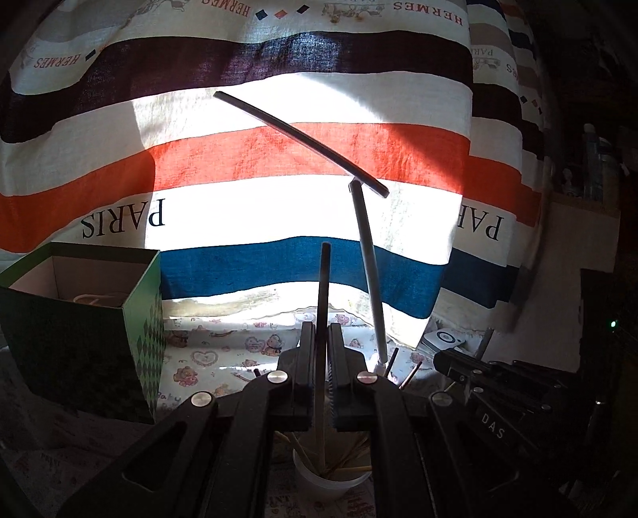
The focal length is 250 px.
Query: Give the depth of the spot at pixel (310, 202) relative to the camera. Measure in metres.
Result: 0.282
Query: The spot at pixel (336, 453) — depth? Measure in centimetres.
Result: 23.9
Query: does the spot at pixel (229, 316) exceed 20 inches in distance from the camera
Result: no
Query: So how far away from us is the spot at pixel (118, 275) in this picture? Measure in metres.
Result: 0.216
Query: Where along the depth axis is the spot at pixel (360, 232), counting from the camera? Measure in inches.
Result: 9.7
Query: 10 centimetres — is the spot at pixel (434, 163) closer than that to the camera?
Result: no
